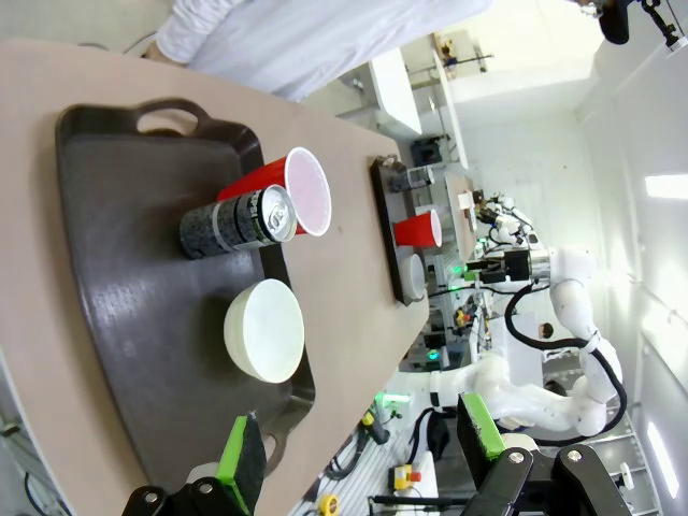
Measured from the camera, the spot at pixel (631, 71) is 2300 mm away.
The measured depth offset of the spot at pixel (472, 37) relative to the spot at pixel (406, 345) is 2637 mm.
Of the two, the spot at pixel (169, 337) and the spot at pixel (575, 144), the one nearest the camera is the spot at pixel (169, 337).
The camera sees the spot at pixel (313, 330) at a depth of 593 mm.
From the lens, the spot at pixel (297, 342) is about 450 mm away.
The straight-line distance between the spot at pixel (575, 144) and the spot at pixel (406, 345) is 4524 mm.
